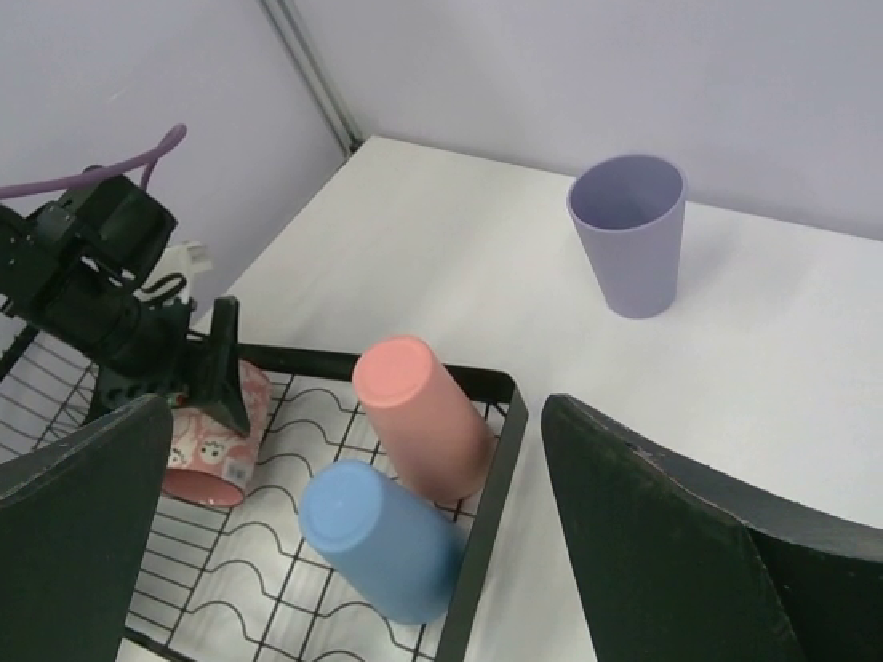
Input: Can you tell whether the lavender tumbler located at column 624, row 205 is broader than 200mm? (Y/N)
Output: N.
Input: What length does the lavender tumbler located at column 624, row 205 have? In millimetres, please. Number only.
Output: 141
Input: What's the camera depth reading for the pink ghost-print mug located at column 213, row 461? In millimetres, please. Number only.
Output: 530
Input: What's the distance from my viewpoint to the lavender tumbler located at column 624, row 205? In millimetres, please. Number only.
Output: 533
